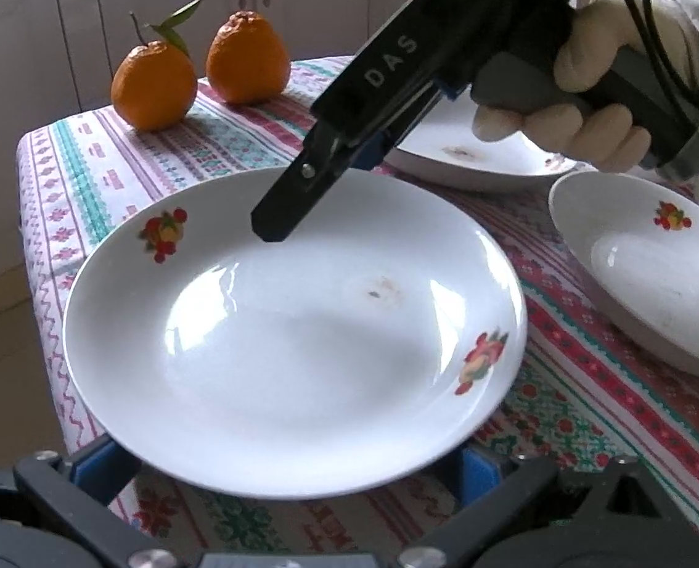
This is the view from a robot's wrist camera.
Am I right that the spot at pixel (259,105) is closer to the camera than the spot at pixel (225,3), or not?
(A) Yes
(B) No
(A)
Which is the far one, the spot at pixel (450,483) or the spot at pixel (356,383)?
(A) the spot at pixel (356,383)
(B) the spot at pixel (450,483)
(A)
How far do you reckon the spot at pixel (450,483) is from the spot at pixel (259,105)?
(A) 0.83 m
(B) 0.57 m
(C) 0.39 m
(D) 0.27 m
(C)
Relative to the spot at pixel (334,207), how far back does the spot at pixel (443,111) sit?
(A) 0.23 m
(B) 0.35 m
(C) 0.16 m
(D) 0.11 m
(C)
